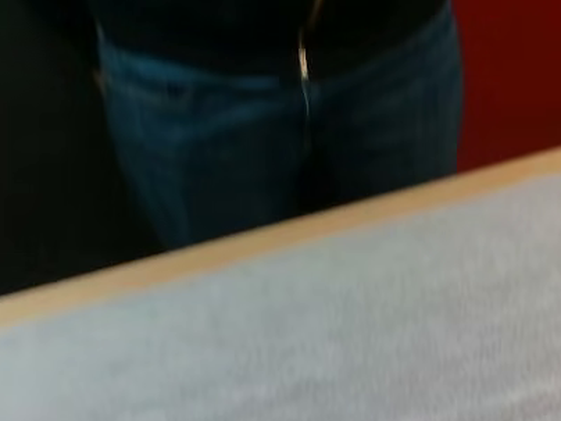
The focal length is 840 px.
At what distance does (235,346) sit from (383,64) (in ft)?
1.004

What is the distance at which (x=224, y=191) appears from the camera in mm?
840

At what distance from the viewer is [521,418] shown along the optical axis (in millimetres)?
551

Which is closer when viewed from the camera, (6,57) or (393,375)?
(393,375)

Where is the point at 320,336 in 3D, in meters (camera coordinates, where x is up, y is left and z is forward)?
(-0.099, -0.031, 0.657)

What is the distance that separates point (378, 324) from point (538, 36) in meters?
0.522

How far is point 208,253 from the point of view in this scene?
77.3 cm

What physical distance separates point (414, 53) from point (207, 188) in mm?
233

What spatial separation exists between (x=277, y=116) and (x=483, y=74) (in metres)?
0.339

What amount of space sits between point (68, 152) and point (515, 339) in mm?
626

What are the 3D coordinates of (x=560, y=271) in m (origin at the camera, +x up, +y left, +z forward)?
(-0.048, -0.218, 0.668)

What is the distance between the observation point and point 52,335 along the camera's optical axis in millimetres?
716

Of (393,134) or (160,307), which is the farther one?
(393,134)

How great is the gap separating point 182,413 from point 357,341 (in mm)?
144

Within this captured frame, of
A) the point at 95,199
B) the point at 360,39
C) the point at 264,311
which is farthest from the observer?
the point at 95,199

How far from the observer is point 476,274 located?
27.01 inches

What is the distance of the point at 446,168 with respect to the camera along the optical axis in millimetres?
879

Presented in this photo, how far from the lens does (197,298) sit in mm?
725

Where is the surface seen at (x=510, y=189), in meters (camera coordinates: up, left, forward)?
(0.018, -0.206, 0.775)

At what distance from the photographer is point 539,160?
0.806 meters

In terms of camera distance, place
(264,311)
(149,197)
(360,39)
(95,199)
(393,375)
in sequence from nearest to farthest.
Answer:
1. (393,375)
2. (264,311)
3. (360,39)
4. (149,197)
5. (95,199)

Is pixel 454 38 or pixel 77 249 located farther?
pixel 77 249

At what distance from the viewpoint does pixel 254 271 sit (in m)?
0.742
